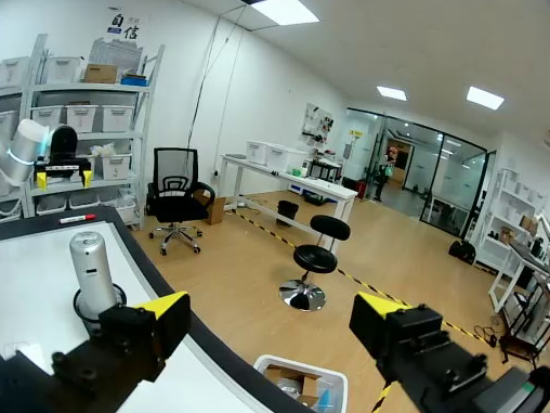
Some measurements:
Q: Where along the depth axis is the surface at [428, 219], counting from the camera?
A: It's roughly 4.95 m from the lens.
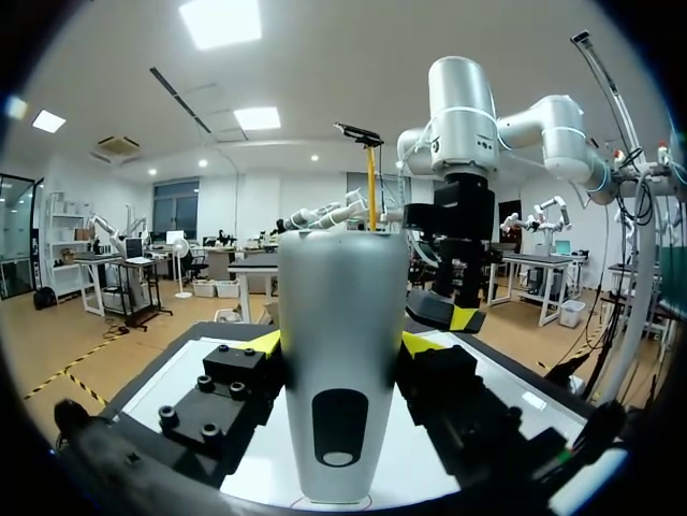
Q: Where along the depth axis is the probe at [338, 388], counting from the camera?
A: It's roughly 0.08 m from the lens.
